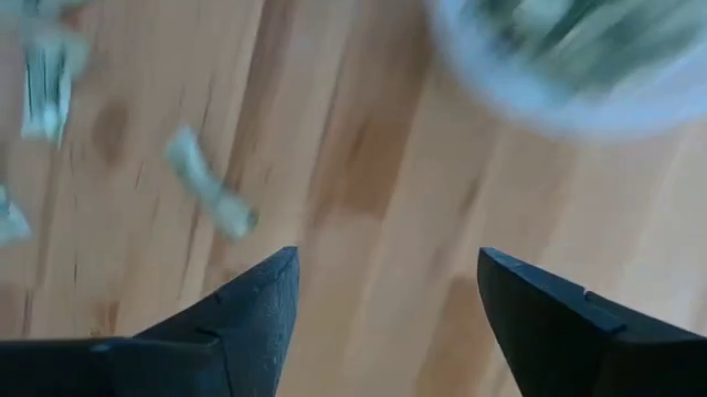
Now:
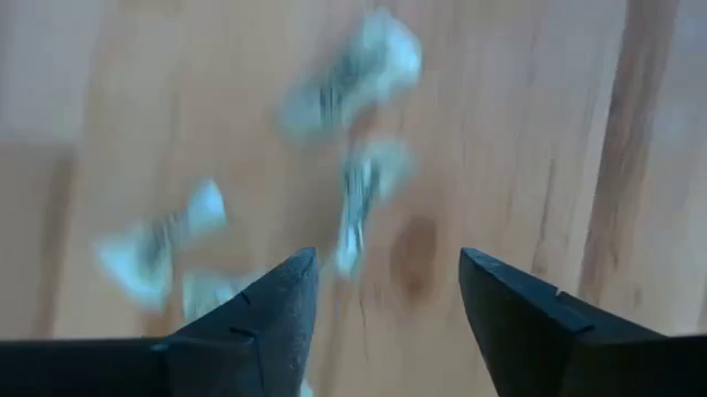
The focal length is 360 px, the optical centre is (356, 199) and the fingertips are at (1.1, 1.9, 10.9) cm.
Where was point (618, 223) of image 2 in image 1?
[259, 115]
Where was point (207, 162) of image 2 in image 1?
out of view
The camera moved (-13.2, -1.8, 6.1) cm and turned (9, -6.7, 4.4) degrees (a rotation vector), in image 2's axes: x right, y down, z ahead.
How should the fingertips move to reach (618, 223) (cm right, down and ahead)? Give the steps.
In image 1: (259, 115)
Lens distortion: small
With the camera's turn undone = (259, 115) rotated by (-9, 6.7, -4.4) degrees = (301, 180)
Parallax in x = 301 − 618 = -317 px
Pixels from centre = 301 − 356 = -55 px
Depth = (focal length × move right − pixels from centre × move ahead) / parallax = (360 × (-13.2) − (-55) × 6.1) / (-317) = (-4752 − (-335.5)) / (-317) = -4416.5 / (-317) = 13.9 cm
Right of the camera = (x − centre x) × depth / focal length = (618 − 356) × 13.9 / 360 = 10.1 cm
Down from the camera = (y − centre y) × depth / focal length = (223 − 199) × 13.9 / 360 = 0.9 cm
Offset = (right, down, depth) − fingertips = (10.1, 0.9, 13.9) − (1.1, 1.9, 10.9) = (9.0, -1.0, 3.0) cm
Is that point where the fingertips would close? no
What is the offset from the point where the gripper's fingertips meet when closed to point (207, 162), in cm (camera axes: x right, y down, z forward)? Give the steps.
In image 1: out of view, so can't triangulate
Estimated depth ≈ 15.4 cm
Right of the camera = (x − centre x) × depth / focal length = (207 − 356) × 15.4 / 360 = -6.4 cm
Down from the camera = (y − centre y) × depth / focal length = (162 − 199) × 15.4 / 360 = -1.6 cm
Offset = (right, down, depth) − fingertips = (-6.4, -1.6, 15.4) − (1.1, 1.9, 10.9) = (-7.5, -3.5, 4.5) cm
Is that point where the fingertips would close? no
